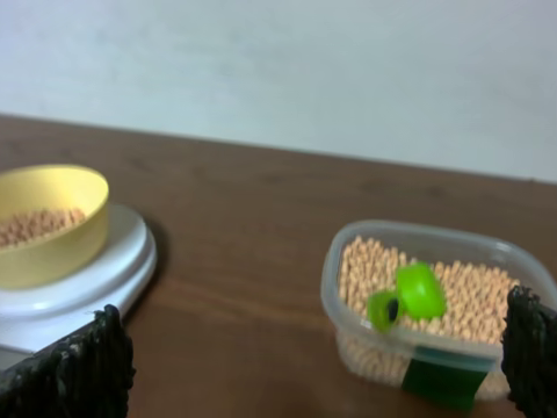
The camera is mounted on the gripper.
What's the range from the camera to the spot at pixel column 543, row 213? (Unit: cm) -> 45.3
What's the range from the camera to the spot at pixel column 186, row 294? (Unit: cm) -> 33.4
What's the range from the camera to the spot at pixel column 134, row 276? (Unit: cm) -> 31.6
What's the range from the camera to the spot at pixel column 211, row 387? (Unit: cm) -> 26.1
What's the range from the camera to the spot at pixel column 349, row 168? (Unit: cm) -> 54.8
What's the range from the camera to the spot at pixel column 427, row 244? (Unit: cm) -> 29.7
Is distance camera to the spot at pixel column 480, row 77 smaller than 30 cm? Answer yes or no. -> no
